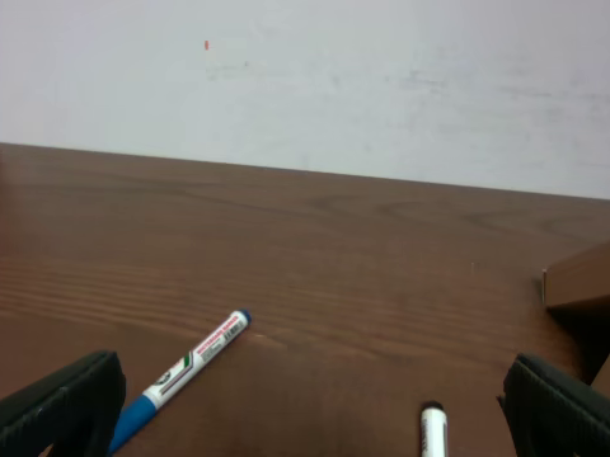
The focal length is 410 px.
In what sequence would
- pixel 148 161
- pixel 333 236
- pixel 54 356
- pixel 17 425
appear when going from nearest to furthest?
pixel 17 425, pixel 54 356, pixel 333 236, pixel 148 161

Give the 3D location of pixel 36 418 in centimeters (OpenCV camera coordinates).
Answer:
(-4.4, 3.1, 6.8)

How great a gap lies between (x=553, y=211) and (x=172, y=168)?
1.781 feet

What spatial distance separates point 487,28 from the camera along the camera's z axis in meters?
0.50

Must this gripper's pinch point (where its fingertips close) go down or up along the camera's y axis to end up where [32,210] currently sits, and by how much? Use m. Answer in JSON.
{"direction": "up", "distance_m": 0.056}

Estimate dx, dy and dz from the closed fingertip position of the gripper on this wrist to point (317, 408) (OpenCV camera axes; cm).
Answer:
(0.8, 8.9, 18.5)

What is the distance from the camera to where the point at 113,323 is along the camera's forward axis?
0.34 metres

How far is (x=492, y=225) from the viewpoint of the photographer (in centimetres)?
51.0

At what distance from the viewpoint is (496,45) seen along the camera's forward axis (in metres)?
0.51

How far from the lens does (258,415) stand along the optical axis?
0.27m

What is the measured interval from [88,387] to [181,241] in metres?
0.38

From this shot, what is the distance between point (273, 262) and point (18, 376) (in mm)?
227

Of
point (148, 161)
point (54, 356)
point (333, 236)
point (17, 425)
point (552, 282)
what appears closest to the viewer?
point (17, 425)

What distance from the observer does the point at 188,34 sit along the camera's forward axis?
1.805ft

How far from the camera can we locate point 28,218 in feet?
1.56

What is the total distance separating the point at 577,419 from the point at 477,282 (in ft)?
1.19

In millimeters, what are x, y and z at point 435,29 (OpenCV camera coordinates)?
(162, -247, 508)

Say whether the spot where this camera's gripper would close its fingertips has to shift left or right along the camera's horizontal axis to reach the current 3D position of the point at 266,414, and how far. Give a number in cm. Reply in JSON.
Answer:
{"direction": "left", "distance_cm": 2.6}

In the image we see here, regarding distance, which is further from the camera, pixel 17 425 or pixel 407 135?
pixel 407 135

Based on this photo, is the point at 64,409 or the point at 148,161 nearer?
the point at 64,409

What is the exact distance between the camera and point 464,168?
593 millimetres

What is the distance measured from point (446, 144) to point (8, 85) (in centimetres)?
65.3

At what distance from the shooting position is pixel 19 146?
659 millimetres

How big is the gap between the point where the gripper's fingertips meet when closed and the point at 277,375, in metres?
0.22

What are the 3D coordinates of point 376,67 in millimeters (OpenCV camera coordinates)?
(94, -211, 539)

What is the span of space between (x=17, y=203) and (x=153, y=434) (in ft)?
1.27

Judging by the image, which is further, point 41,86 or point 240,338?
point 41,86
